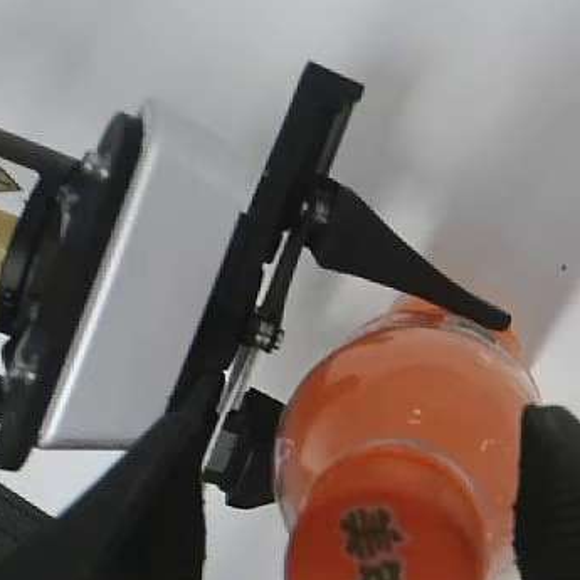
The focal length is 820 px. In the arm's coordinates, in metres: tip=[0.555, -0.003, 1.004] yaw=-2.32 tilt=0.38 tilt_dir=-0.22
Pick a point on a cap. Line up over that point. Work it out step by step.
Cap: at (382, 579)
Where the gripper would land: (367, 464)
Offset right in the image ~ 0.004 m
Offset up in the image ~ -0.014 m
Image right, in the arm's axes = (cos(yaw), sin(yaw)) = (cos(-2.32), sin(-2.32)) = (-0.681, -0.732)
Image up, in the arm's axes = (-sin(yaw), cos(yaw)) = (0.732, -0.681)
Move = offset right * image right + offset up * image up = 0.004 * (-0.681, -0.732) + (-0.014) * (0.732, -0.681) = (-0.013, 0.007) m
Target = tip + move = (0.555, -0.003) + (-0.013, 0.007) = (0.542, 0.004) m
Distance to move = sqrt((-0.013)**2 + 0.007**2) = 0.015 m
Lined up to begin with (within 0.02 m)? 0.015 < 0.02, so yes
